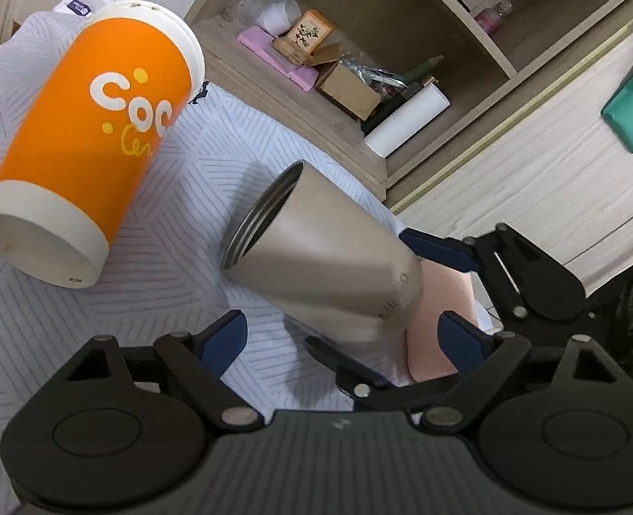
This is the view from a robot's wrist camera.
The direct distance between the surface at (343, 368) and the orange paper cup near (93, 140) works out to 14.6 centimeters.
Measured from the camera, the orange paper cup near (93, 140) is 10.8 centimeters away.
Of the pink cup near (425, 346) and the beige metal tumbler near (320, 263), the camera is closer to the beige metal tumbler.
The segment joining the beige metal tumbler near (320, 263) and the white patterned cloth near (54, 319) has a length of 13.0 centimeters.
As for the surface at (331, 129) and the surface at (275, 479), the farther away is the surface at (331, 129).
In camera coordinates, the surface at (87, 339) has a depth of 13.1 centimeters.
Looking through the camera, the white patterned cloth near (54, 319) is about 12.3 centimeters away.
In this image, the depth of the surface at (343, 368) is roughly 15.9 centimeters.
